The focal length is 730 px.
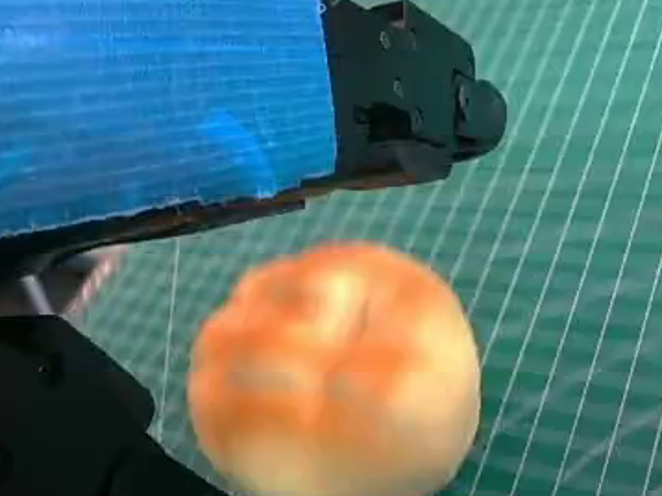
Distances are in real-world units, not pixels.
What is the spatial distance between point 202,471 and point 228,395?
5.0 cm

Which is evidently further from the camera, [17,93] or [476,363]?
[476,363]

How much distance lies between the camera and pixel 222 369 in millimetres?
179

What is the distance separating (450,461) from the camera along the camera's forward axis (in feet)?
0.564

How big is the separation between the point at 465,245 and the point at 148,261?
12.9 centimetres

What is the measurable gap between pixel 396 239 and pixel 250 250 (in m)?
0.058

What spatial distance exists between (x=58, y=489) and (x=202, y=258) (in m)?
0.200

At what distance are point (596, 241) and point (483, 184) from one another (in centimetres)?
4.7

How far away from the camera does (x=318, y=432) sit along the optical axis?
0.159m

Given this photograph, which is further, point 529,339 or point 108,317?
point 108,317

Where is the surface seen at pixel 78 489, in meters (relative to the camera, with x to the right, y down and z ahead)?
(-0.030, 0.028, 0.083)

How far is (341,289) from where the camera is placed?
0.573 ft

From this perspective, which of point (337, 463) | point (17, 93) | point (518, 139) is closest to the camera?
point (17, 93)

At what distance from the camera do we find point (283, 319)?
17.5 centimetres

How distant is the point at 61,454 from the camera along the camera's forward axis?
3.22 inches

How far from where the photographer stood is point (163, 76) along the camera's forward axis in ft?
0.217

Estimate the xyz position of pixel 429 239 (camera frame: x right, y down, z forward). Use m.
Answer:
(0.033, -0.002, 0.240)

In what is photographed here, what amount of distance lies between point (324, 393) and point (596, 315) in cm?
8.4

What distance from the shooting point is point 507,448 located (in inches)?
7.14

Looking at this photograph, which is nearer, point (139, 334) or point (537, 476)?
point (537, 476)

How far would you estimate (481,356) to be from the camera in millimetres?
203

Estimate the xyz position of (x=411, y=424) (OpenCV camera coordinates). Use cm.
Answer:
(1.8, 3.9, 15.9)

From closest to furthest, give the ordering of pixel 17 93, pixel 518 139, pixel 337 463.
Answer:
1. pixel 17 93
2. pixel 337 463
3. pixel 518 139
